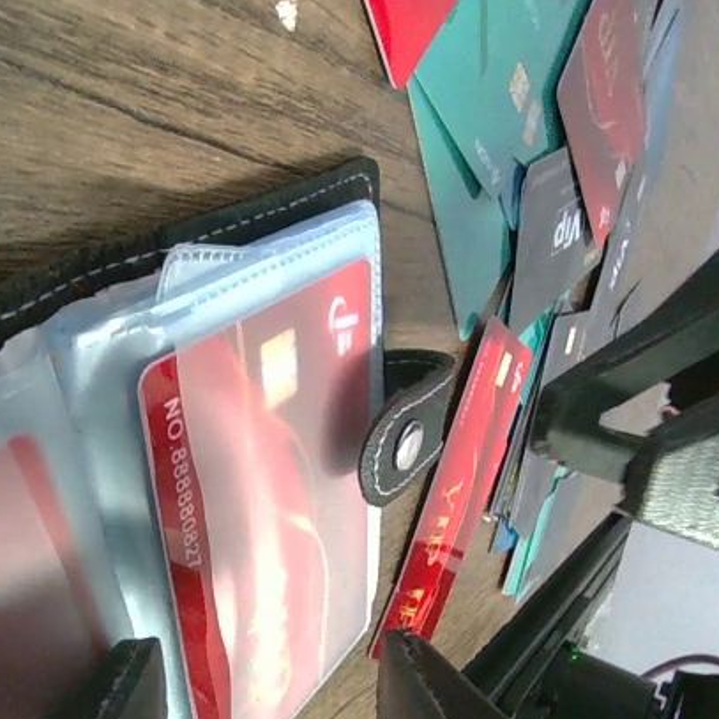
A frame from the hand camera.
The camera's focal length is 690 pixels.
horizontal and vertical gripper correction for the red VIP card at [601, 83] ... 10.4 cm to the right, 7.8 cm up.
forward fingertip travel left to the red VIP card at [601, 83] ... 16.9 cm.
